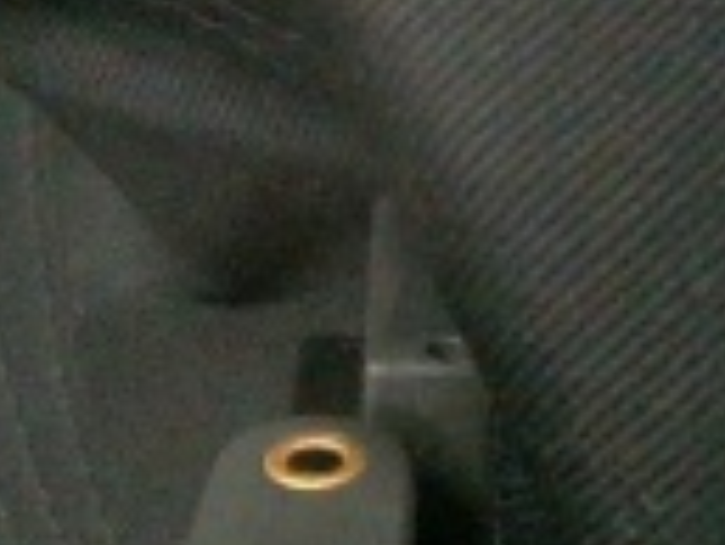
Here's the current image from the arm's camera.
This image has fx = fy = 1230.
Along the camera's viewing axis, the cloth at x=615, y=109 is 67 mm out.
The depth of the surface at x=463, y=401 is 83 mm.
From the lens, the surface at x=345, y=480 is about 76 mm away.
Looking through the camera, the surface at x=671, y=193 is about 67 mm away.
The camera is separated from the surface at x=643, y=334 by 68 mm.
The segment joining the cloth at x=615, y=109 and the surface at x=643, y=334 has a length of 13 mm.
